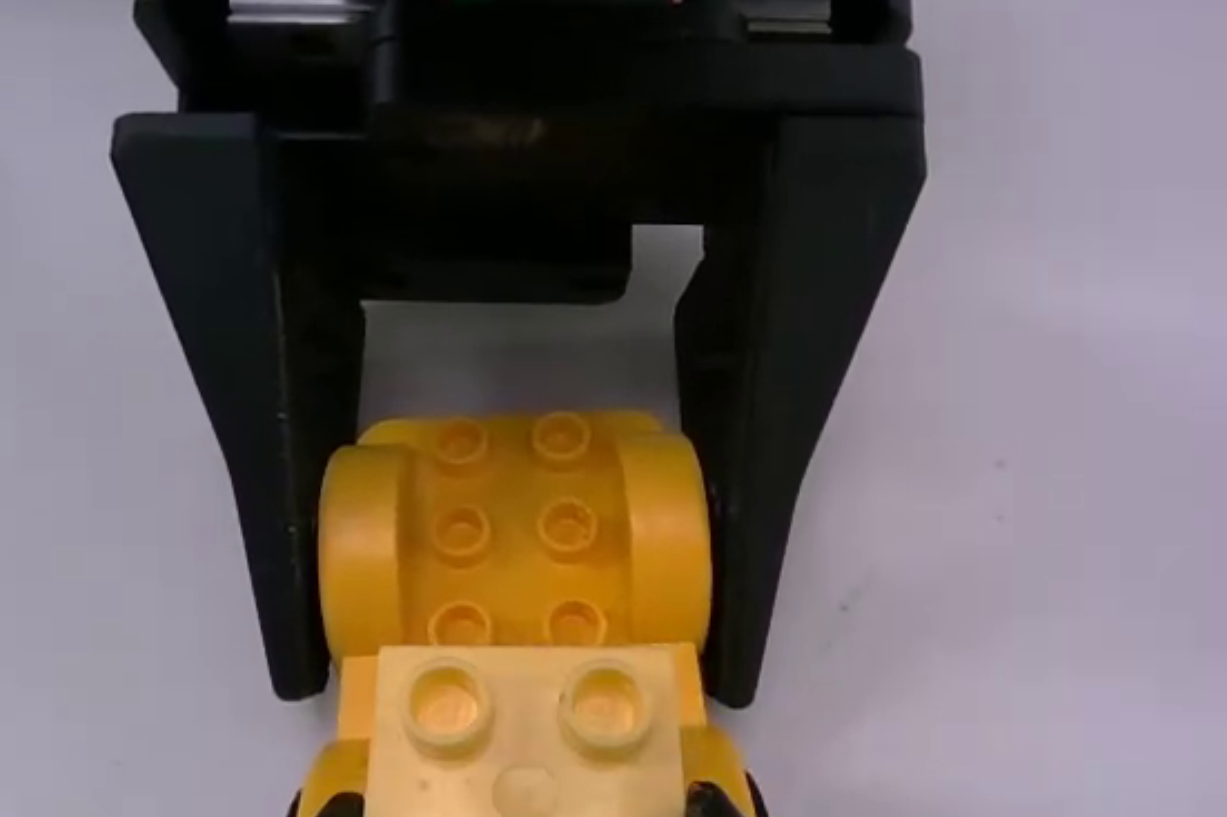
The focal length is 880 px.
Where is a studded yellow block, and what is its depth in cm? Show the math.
Pixel: (551, 530)
Edges: (318, 540), (707, 525)
Size in pixels = √((707 - 318)² + (540 - 525)²) = 389 px
True size ≈ 5.1 cm
Distance from the camera = focal length × true size / size in pixels = 880 × 5.1 / 389 = 11.5 cm
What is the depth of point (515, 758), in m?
0.089
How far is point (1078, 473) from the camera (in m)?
0.161
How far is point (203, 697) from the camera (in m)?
0.144
